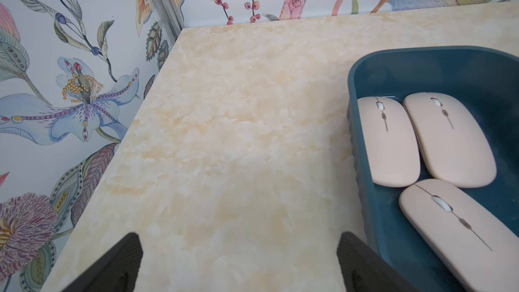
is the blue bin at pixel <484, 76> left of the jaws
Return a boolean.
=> False
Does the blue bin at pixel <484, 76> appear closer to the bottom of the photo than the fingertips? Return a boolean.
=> False.
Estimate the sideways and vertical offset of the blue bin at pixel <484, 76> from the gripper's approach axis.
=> Right 26.2 cm and up 3.3 cm.
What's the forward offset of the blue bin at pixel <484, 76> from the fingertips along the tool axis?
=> Around 16.1 cm.
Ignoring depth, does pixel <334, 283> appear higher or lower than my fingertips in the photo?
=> Lower.
